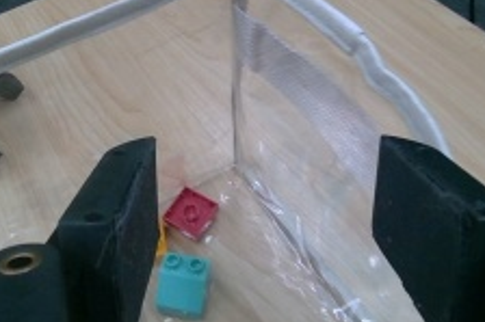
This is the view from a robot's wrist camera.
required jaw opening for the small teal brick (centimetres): 3.3
